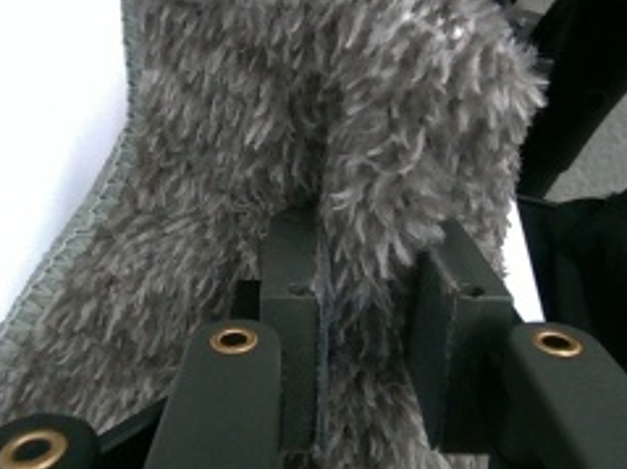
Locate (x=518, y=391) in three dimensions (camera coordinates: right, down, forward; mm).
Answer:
(25, 19, 69)

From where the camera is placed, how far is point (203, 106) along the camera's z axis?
0.386 feet

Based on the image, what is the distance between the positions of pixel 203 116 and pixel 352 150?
42 millimetres

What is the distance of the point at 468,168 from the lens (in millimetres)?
95

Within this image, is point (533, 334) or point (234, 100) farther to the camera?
point (234, 100)

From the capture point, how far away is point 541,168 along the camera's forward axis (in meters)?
0.552

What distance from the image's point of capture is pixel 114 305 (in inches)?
4.90

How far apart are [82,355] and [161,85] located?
2.40 inches

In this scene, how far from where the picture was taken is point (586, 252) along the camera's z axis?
346mm

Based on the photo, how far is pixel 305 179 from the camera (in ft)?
0.365

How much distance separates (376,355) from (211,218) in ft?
0.162

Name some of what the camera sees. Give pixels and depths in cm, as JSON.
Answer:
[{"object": "cloth", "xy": [279, 95], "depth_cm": 10.2}]

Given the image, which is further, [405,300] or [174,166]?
[174,166]

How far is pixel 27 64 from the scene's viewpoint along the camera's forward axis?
0.724 ft

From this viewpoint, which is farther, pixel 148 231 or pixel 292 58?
pixel 148 231

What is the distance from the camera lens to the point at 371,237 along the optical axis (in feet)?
0.297

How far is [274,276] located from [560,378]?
4.0cm

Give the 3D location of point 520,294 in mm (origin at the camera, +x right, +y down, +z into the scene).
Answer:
(82, 24, 225)
